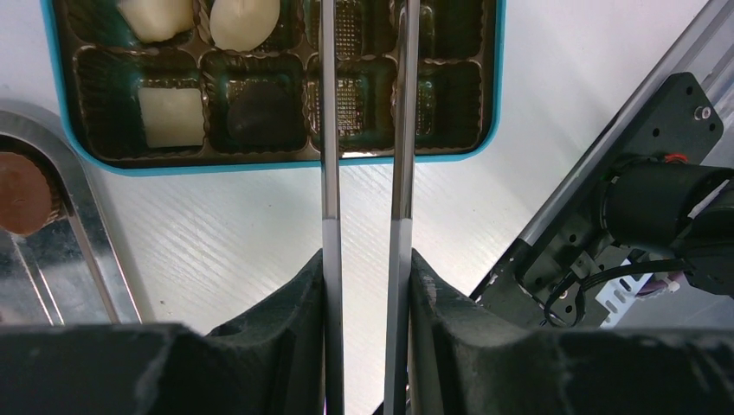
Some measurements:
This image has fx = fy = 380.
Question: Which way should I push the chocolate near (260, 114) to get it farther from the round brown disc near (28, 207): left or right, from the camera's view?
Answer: Right

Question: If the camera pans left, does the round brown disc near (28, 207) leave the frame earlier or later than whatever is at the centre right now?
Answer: Later

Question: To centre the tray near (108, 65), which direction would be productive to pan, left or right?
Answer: Left

